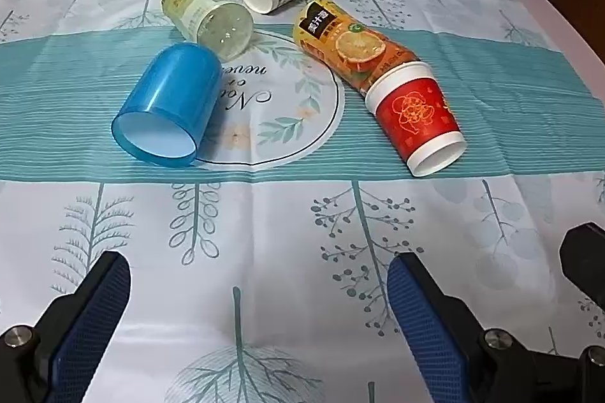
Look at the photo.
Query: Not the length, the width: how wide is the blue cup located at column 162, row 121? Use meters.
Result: 0.066 meters
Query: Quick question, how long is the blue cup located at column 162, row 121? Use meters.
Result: 0.109 meters
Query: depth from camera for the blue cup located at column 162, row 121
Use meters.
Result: 0.282 meters
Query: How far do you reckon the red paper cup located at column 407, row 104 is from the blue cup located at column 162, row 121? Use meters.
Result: 0.190 meters
